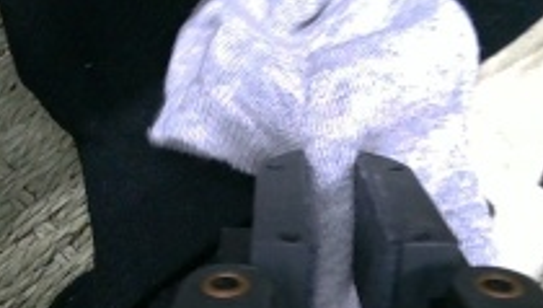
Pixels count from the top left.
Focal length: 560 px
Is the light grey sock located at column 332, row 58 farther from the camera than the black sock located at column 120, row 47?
no
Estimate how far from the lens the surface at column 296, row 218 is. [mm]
about 84 mm
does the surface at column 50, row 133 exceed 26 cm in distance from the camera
no
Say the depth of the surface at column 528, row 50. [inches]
about 5.1 in
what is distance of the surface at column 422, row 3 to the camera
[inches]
about 4.4 in
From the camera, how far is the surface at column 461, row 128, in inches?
about 3.8 in
